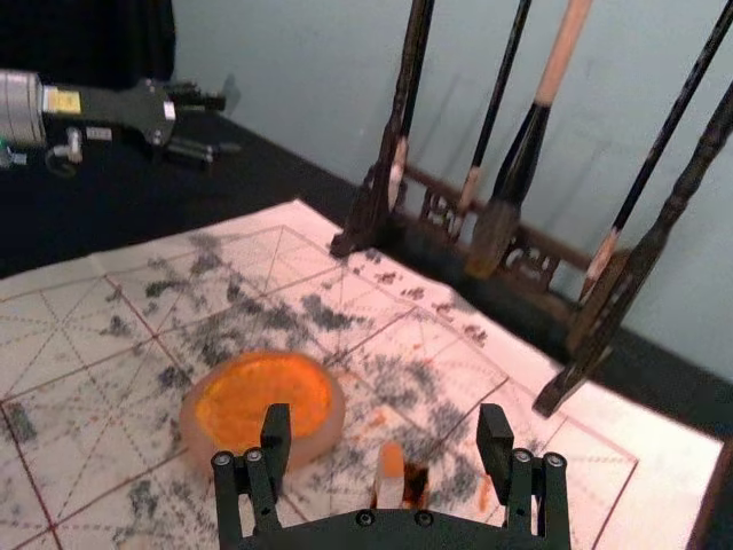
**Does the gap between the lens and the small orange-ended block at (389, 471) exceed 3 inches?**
Yes.

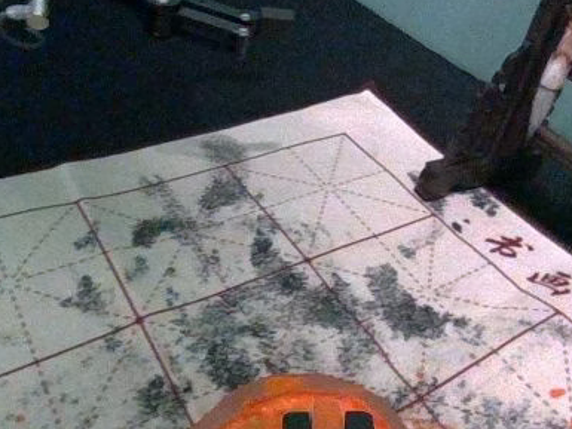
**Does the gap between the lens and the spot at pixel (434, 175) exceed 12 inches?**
Yes.

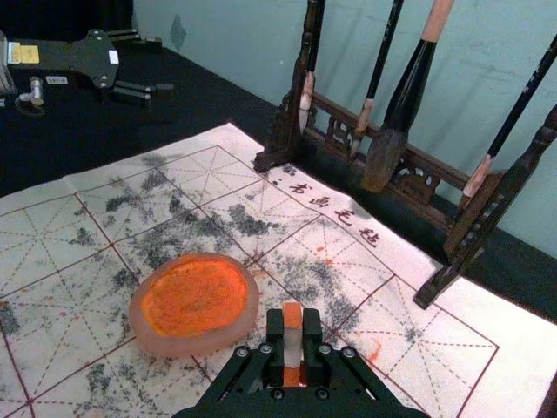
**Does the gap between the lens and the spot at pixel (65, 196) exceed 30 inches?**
No.

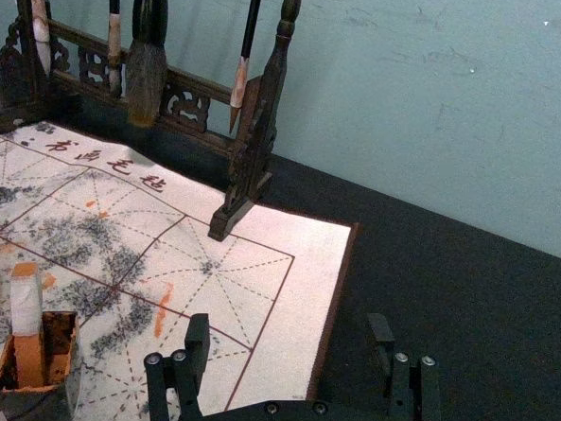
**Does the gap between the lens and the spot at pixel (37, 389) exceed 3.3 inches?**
Yes.

